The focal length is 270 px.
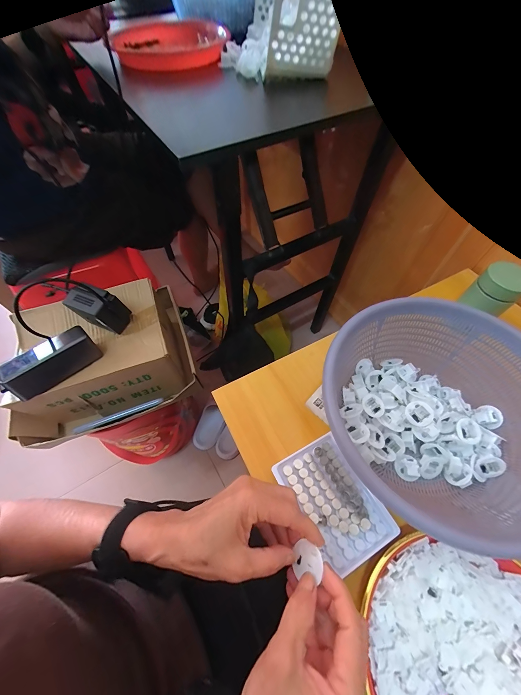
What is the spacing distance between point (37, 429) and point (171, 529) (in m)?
0.44

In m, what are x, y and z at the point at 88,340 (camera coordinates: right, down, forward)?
(-0.283, -0.011, 0.440)

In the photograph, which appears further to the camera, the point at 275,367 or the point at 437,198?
the point at 437,198

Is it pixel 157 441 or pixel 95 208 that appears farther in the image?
pixel 157 441

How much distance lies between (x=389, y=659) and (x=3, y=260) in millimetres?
870

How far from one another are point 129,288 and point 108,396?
21.6cm

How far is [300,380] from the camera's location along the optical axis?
1.398 ft

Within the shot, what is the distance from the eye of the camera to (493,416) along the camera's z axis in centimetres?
37.4

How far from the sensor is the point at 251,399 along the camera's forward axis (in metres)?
0.41

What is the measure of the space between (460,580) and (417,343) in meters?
0.30

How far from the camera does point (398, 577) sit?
290 mm

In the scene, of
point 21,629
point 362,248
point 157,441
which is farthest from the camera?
point 362,248

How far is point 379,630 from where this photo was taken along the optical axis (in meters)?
0.28

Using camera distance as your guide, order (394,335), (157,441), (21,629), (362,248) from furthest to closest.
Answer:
(362,248) > (157,441) > (394,335) > (21,629)

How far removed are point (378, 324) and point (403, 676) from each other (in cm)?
38.0

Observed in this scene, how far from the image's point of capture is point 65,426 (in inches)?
21.26

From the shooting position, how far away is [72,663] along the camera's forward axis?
18.3cm

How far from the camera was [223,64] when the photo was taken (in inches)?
21.24

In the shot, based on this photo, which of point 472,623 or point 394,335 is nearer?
point 472,623

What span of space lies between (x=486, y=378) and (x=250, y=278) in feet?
1.50

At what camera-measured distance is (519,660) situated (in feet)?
0.85

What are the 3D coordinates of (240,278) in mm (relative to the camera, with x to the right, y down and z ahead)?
(-46, -159, 614)

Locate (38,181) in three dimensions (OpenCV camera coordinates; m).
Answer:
(-0.384, -0.287, 0.461)
